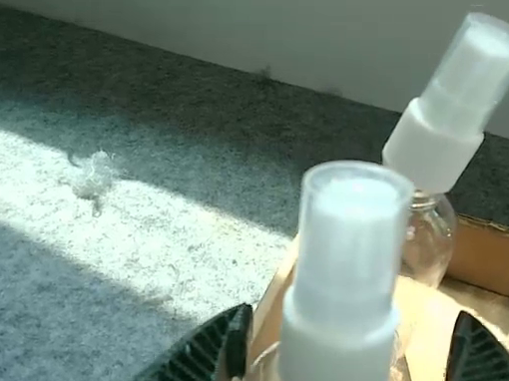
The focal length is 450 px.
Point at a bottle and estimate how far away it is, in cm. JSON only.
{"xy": [436, 137], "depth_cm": 11.6}
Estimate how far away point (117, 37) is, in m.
0.409
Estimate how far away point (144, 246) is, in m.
0.249
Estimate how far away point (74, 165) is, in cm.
29.2
